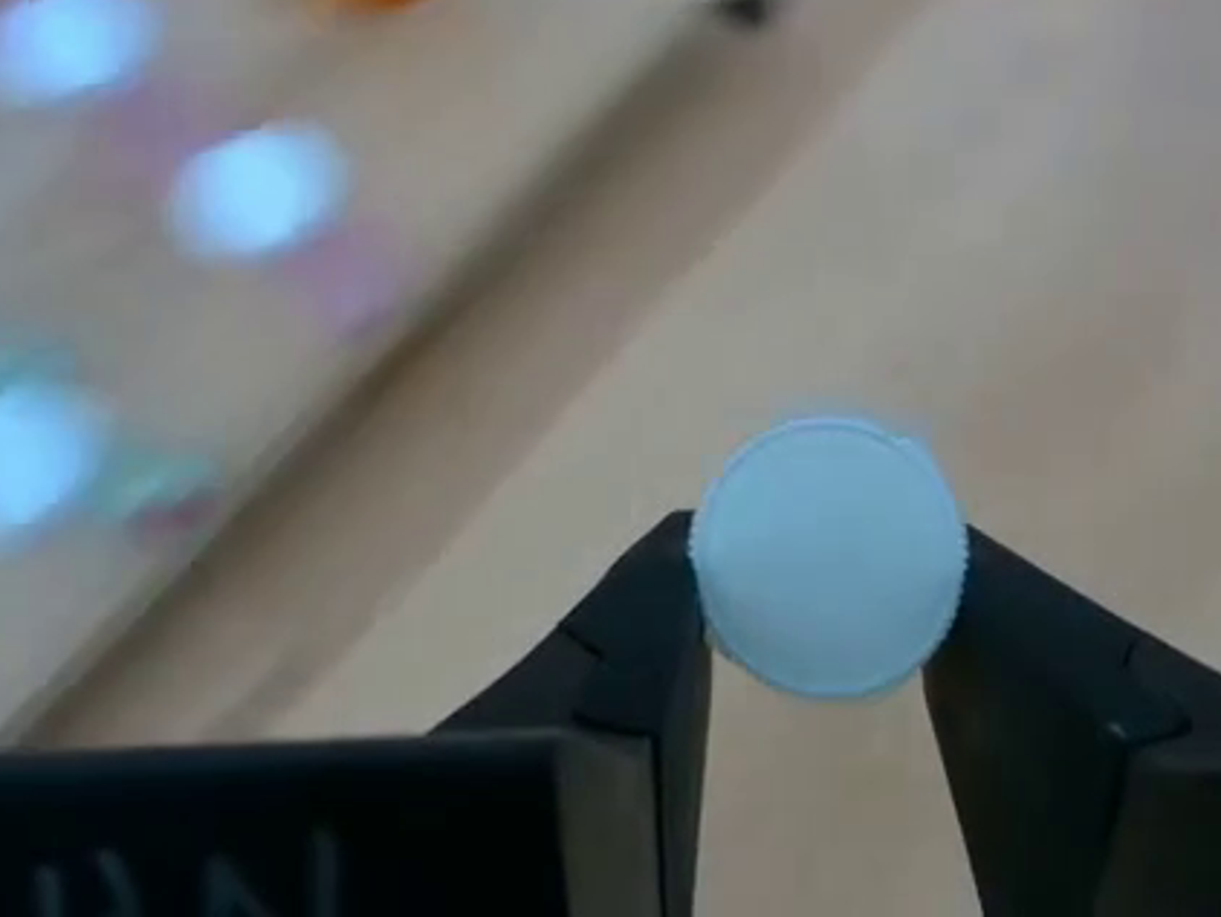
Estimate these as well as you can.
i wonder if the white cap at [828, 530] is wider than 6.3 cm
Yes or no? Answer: No.
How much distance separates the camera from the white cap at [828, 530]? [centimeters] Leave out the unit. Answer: 8.8
